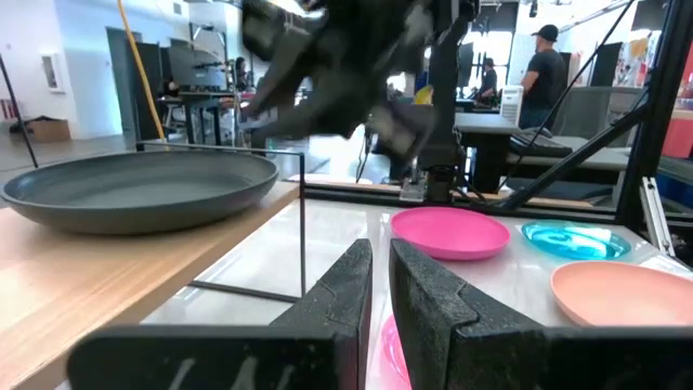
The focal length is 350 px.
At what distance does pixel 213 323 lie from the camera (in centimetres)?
39.3

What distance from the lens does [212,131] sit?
4.65m

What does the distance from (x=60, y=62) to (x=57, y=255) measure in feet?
20.77

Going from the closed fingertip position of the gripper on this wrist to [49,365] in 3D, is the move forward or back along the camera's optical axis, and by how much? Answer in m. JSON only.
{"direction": "forward", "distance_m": 0.026}

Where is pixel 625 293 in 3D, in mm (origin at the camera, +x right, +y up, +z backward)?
(359, -123, -451)

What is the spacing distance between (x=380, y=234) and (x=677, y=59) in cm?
59.1

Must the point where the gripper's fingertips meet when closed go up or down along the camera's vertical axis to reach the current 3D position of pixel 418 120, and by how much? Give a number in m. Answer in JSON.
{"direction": "up", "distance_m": 0.077}

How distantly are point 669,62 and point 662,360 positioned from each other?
81.3 cm

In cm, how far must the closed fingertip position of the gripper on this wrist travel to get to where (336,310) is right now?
4.8

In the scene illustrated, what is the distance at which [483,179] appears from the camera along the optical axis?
108.3 cm

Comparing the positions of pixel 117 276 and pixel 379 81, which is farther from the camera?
pixel 379 81

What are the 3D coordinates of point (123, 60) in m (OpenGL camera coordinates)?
(-3.333, 2.051, -5.131)

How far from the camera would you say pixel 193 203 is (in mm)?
244

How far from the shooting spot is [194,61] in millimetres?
4353

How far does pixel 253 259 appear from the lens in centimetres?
53.9

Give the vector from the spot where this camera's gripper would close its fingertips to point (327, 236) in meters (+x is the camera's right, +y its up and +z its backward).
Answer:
(-0.049, -0.048, -0.518)

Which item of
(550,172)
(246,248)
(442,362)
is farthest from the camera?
(550,172)

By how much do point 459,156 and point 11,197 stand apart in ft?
2.21

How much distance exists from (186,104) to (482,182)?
13.750 ft

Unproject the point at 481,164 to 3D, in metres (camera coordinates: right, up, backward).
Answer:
(0.404, 0.106, -1.071)

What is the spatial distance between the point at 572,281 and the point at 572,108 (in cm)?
334.8

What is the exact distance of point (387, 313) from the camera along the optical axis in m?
0.41

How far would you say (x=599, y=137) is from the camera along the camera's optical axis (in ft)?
2.29

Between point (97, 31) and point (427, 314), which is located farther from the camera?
point (97, 31)

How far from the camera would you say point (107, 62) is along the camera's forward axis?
5089 mm

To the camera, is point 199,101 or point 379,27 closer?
point 379,27

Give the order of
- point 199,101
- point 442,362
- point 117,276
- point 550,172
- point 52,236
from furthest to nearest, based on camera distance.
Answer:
point 199,101, point 550,172, point 52,236, point 117,276, point 442,362
